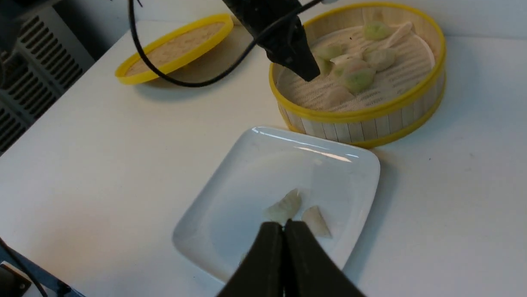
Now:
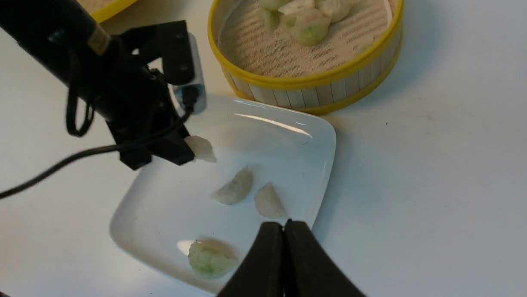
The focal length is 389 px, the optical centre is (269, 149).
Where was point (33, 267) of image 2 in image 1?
[103, 268]
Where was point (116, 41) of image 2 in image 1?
moved
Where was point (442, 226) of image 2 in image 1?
[480, 252]
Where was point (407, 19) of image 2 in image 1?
[450, 69]
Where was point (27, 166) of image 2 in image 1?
[106, 183]
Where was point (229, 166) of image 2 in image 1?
[280, 189]
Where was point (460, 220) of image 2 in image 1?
[499, 248]
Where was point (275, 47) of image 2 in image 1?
[327, 90]
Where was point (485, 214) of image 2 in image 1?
[524, 243]
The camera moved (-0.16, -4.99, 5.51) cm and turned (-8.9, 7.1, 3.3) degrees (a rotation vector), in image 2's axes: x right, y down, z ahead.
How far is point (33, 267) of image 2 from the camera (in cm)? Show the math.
In image 1: (103, 268)
Lens distortion: small
With the camera's turn undone = (103, 268) rotated by (8.9, -7.1, -3.3) degrees = (56, 220)
Disparity in y = 220 - 267 = -47 px
Pixels from centre = 220 - 149 = 71 px
Depth = (focal length * move down - pixels from centre * move ahead) / disparity = (389 * (-4.99) - 71 * 5.51) / (-47) = (-1941.11 - 391.21) / (-47) = -2332.32 / (-47) = 49.6 cm
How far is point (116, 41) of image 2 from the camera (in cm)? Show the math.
In image 1: it moved, so can't triangulate
Depth ≈ 33.0 cm
